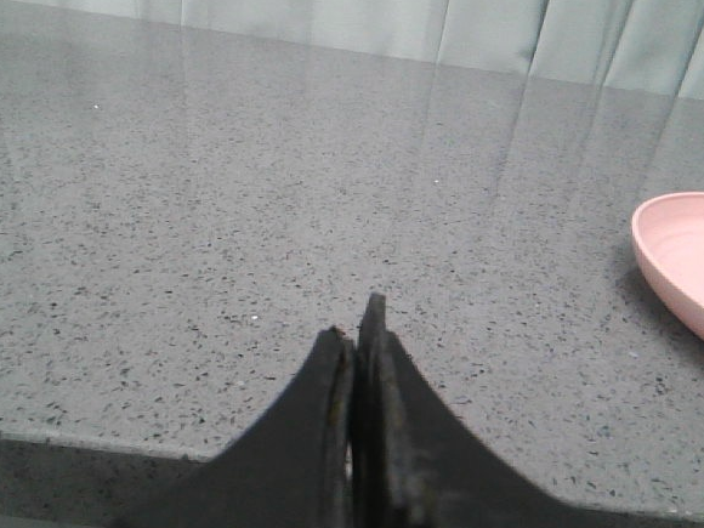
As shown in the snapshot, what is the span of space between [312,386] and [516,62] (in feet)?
2.365

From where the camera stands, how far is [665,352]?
25.2 cm

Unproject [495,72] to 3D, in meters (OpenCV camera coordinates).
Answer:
(0.178, -0.237, 0.726)

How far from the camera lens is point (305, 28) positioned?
72.9 centimetres

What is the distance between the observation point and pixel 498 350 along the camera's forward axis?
242mm

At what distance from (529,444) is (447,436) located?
0.135 meters

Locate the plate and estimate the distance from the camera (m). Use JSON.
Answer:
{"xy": [698, 271], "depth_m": 0.306}

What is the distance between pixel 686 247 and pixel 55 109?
1.373 ft

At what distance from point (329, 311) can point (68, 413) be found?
10.3 cm

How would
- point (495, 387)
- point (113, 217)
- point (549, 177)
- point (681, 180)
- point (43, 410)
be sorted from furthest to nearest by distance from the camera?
point (681, 180)
point (549, 177)
point (113, 217)
point (495, 387)
point (43, 410)

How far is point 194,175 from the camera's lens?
1.170 ft

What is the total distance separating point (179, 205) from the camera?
320mm

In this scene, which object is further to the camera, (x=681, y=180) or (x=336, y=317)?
(x=681, y=180)

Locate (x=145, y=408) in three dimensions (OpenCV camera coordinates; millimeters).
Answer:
(-66, 46, 195)

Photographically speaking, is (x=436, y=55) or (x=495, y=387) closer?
(x=495, y=387)

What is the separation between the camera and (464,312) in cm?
26.2

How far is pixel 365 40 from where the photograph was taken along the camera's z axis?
2.395ft

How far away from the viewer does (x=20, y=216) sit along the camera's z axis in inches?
11.46
